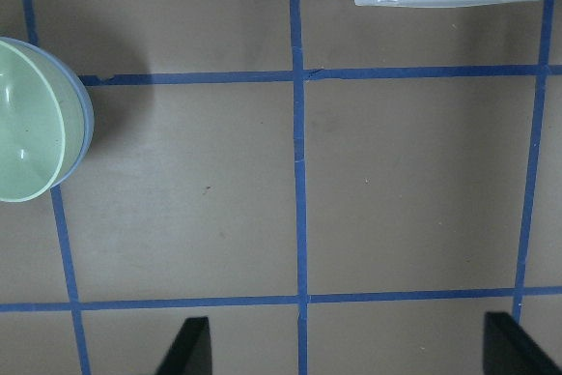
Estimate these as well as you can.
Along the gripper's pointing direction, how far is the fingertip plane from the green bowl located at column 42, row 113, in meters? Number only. 0.270
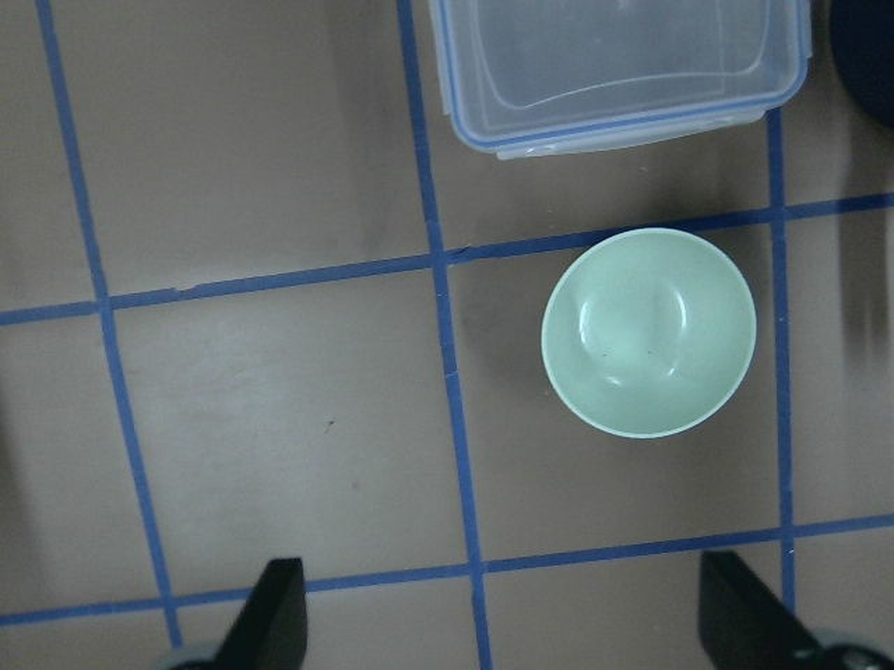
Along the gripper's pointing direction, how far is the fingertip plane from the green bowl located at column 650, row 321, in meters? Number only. 0.306
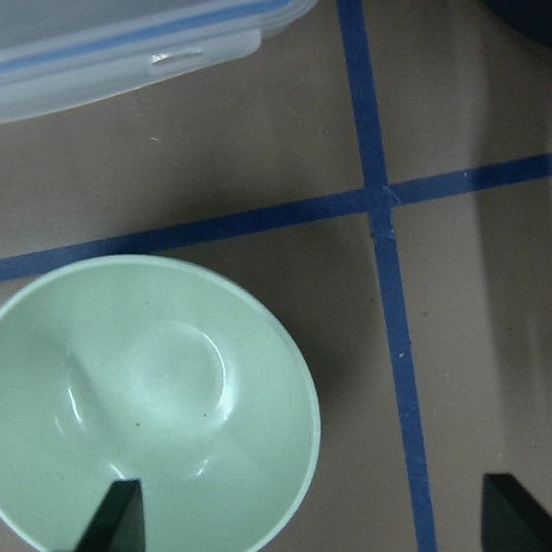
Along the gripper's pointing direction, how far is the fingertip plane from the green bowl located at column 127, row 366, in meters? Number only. 0.098
